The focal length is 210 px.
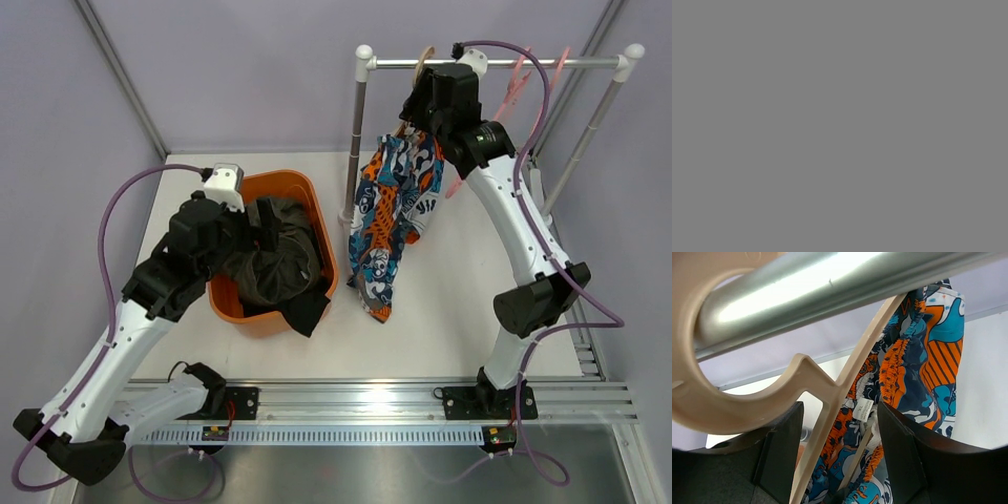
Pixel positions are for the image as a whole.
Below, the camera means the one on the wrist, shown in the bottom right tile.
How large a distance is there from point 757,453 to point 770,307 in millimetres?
52

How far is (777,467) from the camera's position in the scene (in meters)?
0.089

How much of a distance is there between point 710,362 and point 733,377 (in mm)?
119

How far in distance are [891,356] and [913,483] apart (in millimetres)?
141

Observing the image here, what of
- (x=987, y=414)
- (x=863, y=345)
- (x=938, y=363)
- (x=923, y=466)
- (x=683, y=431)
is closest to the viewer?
(x=923, y=466)

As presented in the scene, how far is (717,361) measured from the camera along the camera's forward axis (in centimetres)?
65.2

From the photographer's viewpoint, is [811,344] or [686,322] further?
[811,344]

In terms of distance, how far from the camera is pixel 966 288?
0.445 m

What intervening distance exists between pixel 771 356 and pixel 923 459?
0.632 m

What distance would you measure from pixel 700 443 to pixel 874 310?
0.783 meters

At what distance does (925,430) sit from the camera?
9.2 centimetres

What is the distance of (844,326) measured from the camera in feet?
1.757

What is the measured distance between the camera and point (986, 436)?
424mm

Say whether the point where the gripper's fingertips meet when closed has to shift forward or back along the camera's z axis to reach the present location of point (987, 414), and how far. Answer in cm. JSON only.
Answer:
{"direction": "forward", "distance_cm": 28.6}

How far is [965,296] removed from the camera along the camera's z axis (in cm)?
46.7

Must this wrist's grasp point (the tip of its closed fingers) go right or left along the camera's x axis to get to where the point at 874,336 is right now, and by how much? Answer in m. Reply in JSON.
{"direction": "right", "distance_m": 0.029}

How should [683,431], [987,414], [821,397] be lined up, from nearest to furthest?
[821,397]
[987,414]
[683,431]

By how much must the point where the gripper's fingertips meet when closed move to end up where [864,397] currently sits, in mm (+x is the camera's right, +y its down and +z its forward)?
(24, -3, 49)

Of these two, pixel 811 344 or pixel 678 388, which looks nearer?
pixel 678 388

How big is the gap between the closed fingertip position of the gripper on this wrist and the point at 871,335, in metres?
0.065

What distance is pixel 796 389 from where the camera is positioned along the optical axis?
0.115m

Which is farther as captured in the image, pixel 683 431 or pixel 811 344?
pixel 683 431

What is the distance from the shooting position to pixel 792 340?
1.883 ft

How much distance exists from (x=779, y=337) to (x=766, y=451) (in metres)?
0.517

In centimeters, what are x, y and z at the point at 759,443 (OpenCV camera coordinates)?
(-3.1, 2.4, 7.6)

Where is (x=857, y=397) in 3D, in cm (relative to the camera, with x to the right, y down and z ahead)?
(1.4, 1.6, 19.5)

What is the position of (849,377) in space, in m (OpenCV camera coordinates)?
(0.006, -0.002, 0.164)
